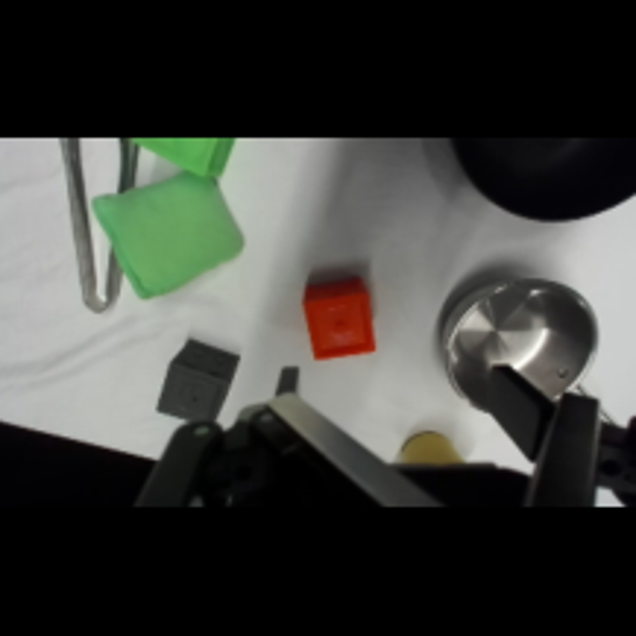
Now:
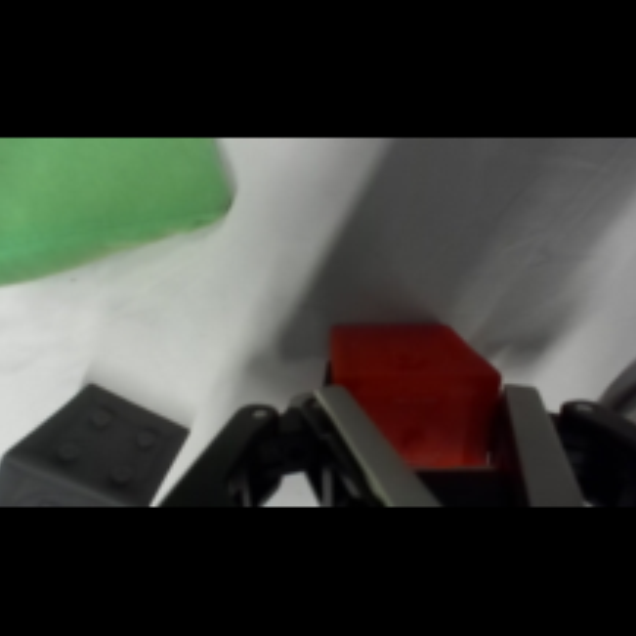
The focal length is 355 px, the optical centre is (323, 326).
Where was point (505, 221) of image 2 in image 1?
[368, 232]
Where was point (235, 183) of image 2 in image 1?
[244, 235]
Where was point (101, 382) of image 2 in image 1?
[195, 337]
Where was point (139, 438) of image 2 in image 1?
[218, 359]
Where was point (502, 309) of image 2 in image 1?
[378, 272]
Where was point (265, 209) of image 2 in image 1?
[259, 244]
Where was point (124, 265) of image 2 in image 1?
[200, 279]
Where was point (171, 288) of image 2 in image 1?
[222, 286]
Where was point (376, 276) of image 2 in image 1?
[315, 267]
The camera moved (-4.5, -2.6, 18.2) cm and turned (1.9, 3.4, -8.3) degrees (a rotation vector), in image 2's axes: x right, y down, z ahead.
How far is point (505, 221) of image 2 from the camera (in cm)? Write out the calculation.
Match in image 1: (368, 232)
Lens distortion: small
Without the rotation = (368, 232) rotated by (-1.9, -3.4, 8.3) degrees = (359, 251)
Shift in x = 359 - 505 = -146 px
Pixels from centre = 359 - 323 = 36 px
Depth = (focal length × move right - pixels from centre × move ahead) / shift = (355 × (-4.5) - 36 × 18.2) / (-146) = (-1597.5 - 655.2) / (-146) = -2252.7 / (-146) = 15.4 cm
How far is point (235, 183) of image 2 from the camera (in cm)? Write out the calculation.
Match in image 1: (244, 235)
Lens distortion: small
Without the rotation = (244, 235) rotated by (-1.9, -3.4, 8.3) degrees = (236, 234)
Shift in y = 234 - 183 = 51 px
Pixels from centre = 234 - 326 = -92 px
Depth = (focal length × move down - pixels from centre × move ahead) / shift = (355 × (-2.6) - (-92) × 18.2) / 51 = (-923 - (-1674.4)) / 51 = 751.4 / 51 = 14.7 cm
